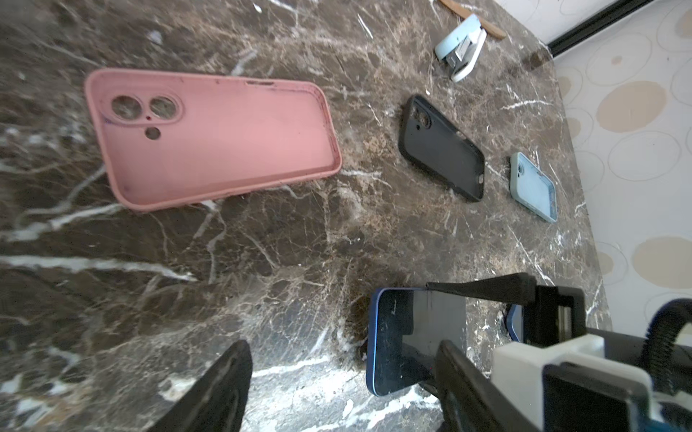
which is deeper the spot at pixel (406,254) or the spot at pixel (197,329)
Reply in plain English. Of the spot at pixel (406,254) and the spot at pixel (197,329), the one sitting further away is the spot at pixel (406,254).
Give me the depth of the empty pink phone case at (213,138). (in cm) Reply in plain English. The camera sees the empty pink phone case at (213,138) at a depth of 16.3 cm.
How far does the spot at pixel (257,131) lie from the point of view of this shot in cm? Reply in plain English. The picture puts the spot at pixel (257,131) at a depth of 18.1 cm.
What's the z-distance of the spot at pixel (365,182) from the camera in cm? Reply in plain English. From the lens, the spot at pixel (365,182) is about 22.9 cm away.
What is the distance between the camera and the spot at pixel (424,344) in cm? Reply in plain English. In this image, the depth of the spot at pixel (424,344) is roughly 20.7 cm.
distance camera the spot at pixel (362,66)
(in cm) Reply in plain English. Seen from the camera, the spot at pixel (362,66) lies at a depth of 25.0 cm.
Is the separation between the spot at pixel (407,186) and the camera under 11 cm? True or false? false
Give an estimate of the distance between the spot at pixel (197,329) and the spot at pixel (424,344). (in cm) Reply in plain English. Measured in 3D, the distance from the spot at pixel (197,329) to the spot at pixel (424,344) is 17.2 cm.
